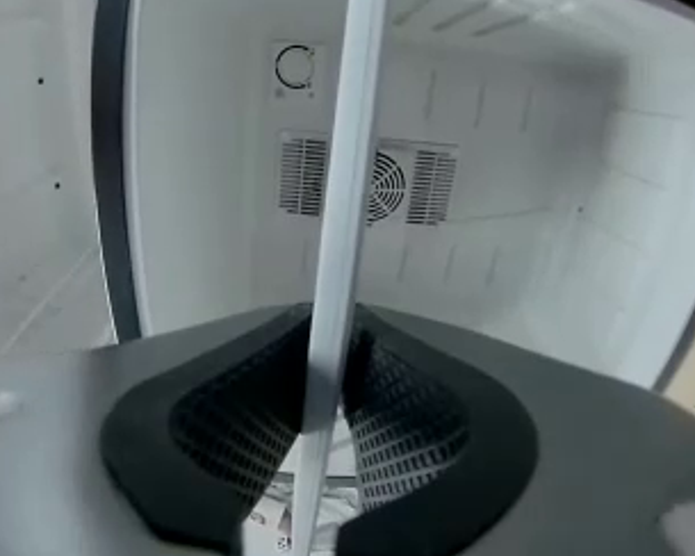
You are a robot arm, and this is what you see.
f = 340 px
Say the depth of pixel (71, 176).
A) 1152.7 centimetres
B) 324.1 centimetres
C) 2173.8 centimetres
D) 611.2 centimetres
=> B
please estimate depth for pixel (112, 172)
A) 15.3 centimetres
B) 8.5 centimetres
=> A
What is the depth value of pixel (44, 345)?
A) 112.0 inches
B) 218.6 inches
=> A
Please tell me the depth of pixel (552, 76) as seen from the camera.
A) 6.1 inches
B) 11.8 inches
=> B
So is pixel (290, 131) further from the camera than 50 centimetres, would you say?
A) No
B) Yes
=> A
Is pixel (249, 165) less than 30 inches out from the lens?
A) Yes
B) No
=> A
